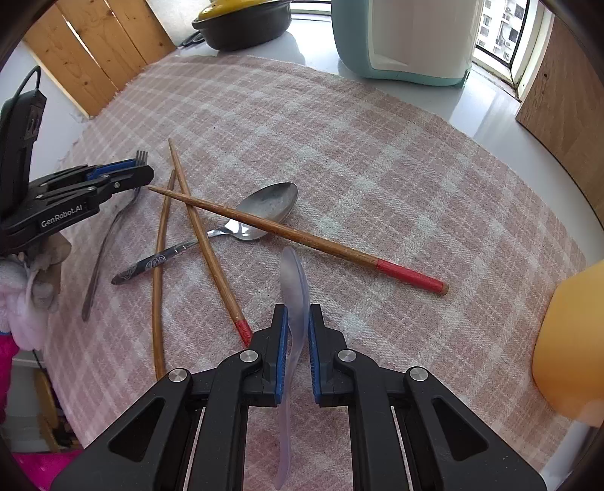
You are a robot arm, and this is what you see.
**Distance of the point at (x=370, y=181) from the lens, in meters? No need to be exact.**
Estimated at 0.14 m.

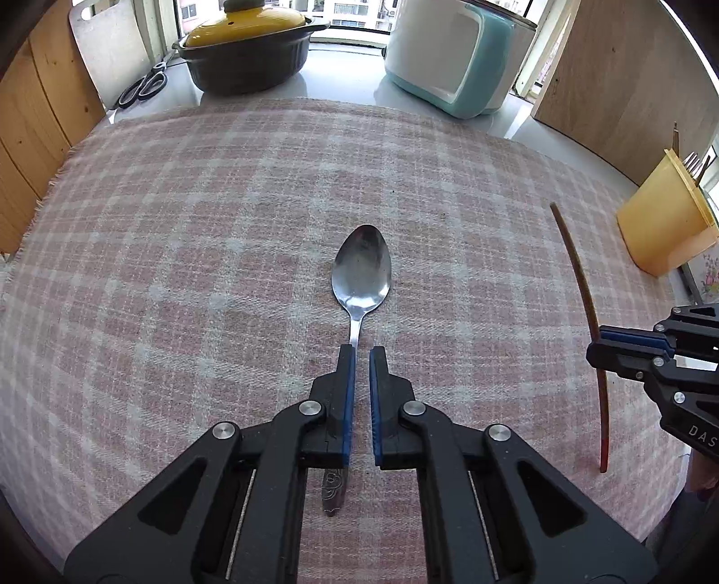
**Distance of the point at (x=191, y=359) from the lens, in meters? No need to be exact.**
Estimated at 0.13 m.

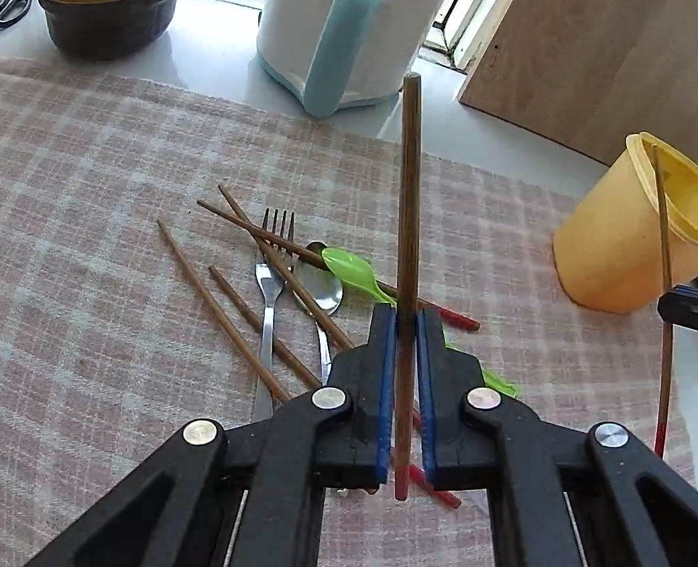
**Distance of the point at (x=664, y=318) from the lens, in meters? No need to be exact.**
Estimated at 0.19 m.

